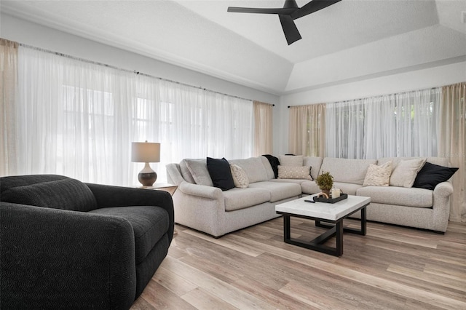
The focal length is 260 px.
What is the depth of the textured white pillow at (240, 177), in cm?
402.0
